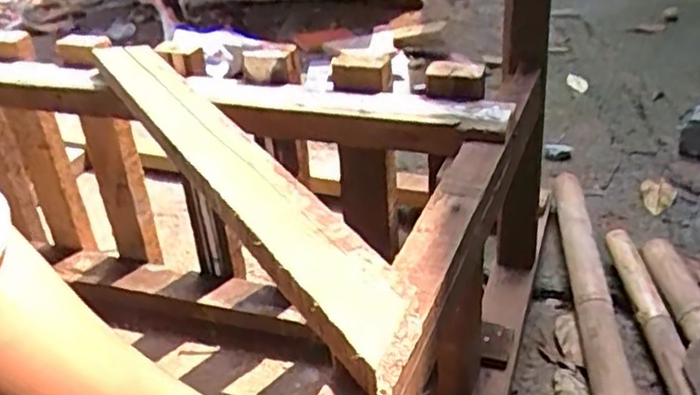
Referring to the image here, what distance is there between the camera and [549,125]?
1453mm

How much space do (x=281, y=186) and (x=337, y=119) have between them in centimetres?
19.5

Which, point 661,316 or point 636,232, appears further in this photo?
point 636,232

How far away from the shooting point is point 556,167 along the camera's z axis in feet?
4.355

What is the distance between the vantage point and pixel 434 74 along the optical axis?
0.723m

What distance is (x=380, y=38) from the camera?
1.841 metres

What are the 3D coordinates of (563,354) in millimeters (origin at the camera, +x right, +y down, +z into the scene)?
(275, 202, 857)

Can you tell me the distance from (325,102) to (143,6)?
5.551 feet

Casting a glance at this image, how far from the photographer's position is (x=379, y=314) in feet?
1.318

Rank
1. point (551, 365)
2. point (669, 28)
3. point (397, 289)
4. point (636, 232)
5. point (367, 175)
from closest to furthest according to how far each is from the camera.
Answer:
point (397, 289) → point (367, 175) → point (551, 365) → point (636, 232) → point (669, 28)

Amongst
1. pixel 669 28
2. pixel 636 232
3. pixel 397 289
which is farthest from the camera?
pixel 669 28

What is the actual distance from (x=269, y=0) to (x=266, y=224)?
6.102 ft

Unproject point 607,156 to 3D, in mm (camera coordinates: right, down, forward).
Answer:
(535, -85, 1383)

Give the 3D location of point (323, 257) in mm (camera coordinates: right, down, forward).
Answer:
(-18, 40, 445)

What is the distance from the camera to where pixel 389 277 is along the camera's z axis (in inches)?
16.23

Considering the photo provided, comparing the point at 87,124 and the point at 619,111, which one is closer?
the point at 87,124

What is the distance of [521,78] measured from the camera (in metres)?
0.802

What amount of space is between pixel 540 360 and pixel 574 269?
0.533ft

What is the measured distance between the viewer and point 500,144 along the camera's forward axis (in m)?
0.641

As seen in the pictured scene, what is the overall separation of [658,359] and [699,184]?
0.521m

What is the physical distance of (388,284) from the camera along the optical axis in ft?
1.346

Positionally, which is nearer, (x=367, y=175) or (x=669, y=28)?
(x=367, y=175)

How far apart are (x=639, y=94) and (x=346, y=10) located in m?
0.885
